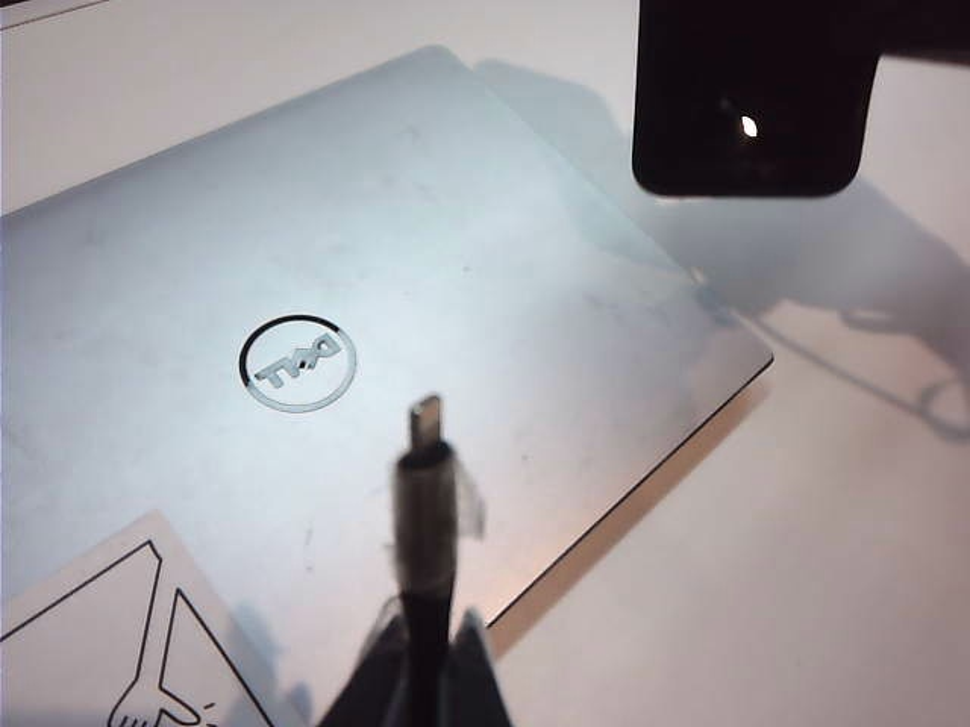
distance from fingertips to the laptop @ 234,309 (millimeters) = 191
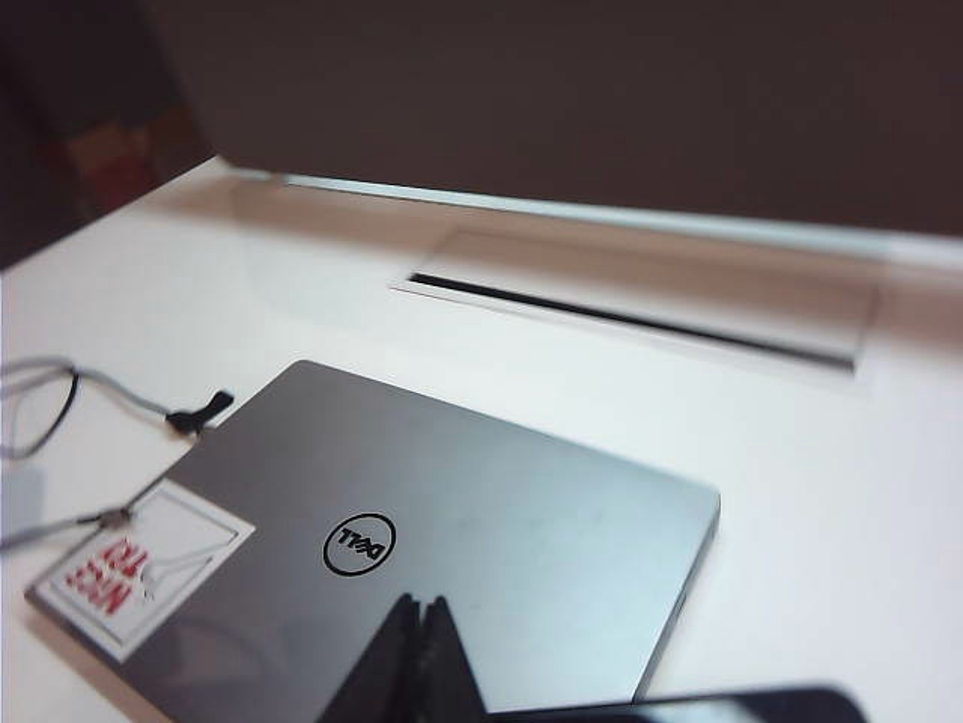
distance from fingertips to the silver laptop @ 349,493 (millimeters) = 318
